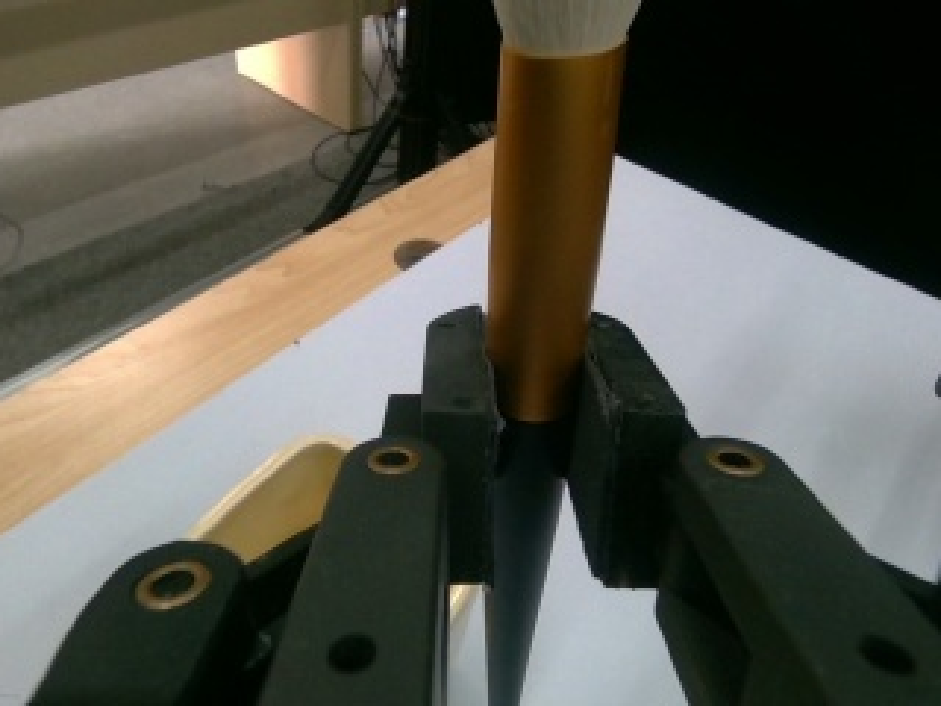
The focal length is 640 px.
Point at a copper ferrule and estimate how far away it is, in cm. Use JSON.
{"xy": [557, 89], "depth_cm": 7.4}
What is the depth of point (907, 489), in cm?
38.5
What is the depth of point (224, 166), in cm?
176.1
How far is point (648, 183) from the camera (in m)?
0.601
